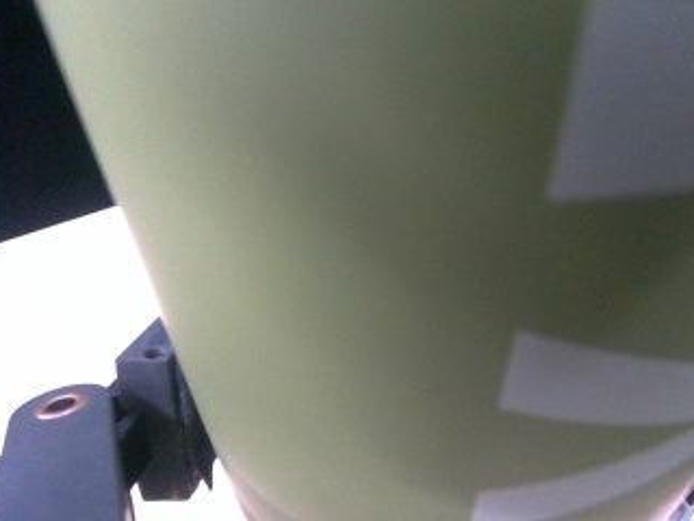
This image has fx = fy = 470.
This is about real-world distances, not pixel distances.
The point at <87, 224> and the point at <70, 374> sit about 20.2 centimeters from each other.
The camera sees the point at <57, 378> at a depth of 31.4 centimeters.
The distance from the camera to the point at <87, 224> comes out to 47.2 centimeters.
